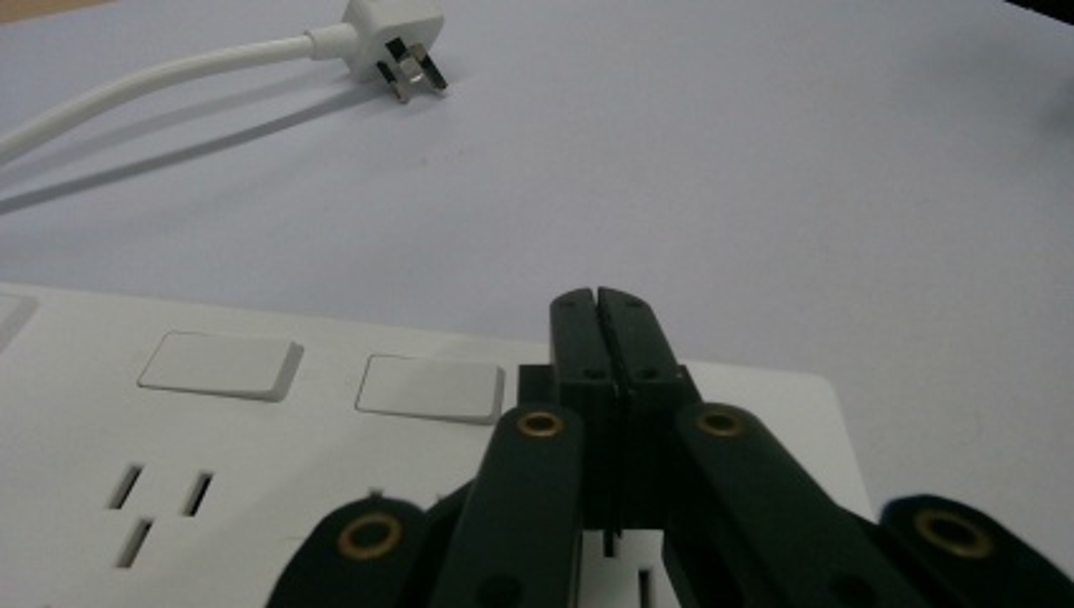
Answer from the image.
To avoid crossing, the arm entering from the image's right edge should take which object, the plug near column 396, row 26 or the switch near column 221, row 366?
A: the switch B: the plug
B
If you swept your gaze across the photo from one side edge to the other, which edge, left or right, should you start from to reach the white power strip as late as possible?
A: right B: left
A
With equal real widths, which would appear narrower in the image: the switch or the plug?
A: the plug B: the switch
A
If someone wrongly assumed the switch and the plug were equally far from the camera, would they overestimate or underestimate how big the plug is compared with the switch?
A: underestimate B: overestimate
A
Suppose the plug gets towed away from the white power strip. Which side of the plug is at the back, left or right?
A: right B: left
B
